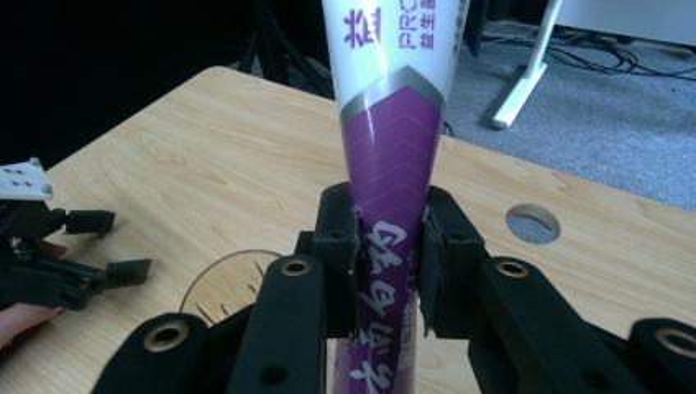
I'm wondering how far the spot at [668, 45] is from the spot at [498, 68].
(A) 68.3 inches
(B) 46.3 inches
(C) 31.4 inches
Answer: (C) 31.4 inches
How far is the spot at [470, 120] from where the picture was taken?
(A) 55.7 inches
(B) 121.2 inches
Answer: (A) 55.7 inches
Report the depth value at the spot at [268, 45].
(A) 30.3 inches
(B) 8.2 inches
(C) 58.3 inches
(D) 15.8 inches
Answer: (C) 58.3 inches
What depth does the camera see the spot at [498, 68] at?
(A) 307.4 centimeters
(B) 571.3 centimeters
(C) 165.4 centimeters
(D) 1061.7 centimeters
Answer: (C) 165.4 centimeters
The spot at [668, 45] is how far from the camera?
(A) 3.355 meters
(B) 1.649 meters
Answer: (B) 1.649 meters
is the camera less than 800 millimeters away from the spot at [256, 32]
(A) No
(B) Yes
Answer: (A) No
